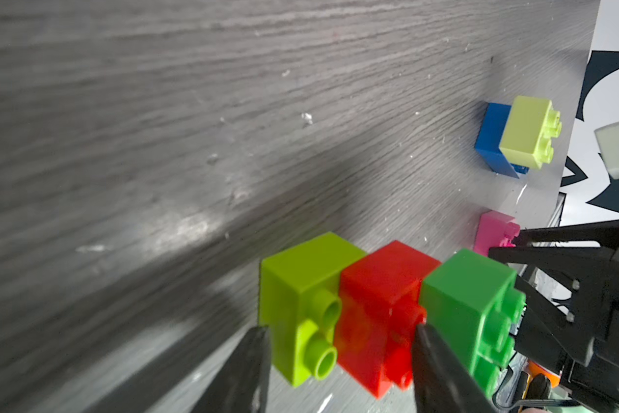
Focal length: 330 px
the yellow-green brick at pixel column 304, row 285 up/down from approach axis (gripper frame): up: 2 centimetres
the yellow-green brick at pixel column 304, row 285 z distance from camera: 9 centimetres
